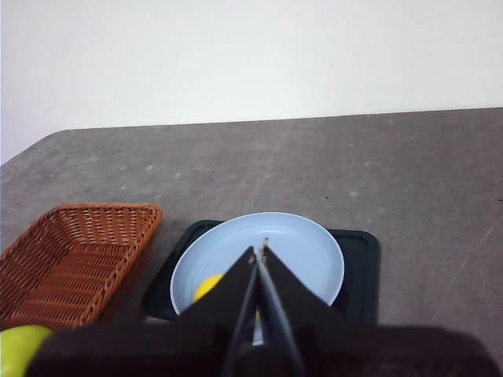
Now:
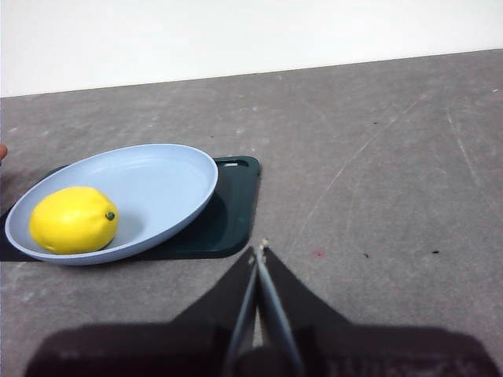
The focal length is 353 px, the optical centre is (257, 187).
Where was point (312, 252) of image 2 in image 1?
hidden
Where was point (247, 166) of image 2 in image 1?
[366, 244]
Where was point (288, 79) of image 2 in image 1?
[399, 126]
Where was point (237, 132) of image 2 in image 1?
[351, 195]
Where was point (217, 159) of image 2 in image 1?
[336, 232]
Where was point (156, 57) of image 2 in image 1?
[268, 98]
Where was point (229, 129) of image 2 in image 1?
[343, 191]
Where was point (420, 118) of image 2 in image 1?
out of view
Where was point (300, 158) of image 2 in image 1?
[420, 239]
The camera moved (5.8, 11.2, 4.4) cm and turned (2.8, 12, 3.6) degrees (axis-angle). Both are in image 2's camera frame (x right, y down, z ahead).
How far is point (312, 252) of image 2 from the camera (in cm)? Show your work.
Match in image 1: hidden, so can't triangulate
Depth ≈ 29.6 cm
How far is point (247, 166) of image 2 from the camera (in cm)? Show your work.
Match in image 1: (366, 244)
Lens distortion: small
With the camera's turn undone = (366, 244) rotated by (-2.8, -12, -3.6) degrees = (293, 255)
Parallax in y = 255 - 166 = 89 px
Pixels from centre = 255 - 187 = 68 px
Depth = (focal length · move down - pixels from centre · move ahead) / parallax = (353 · 11.2 - 68 · 4.4) / 89 = (3953.6 - 299.2) / 89 = 3654.4 / 89 = 41.1 cm
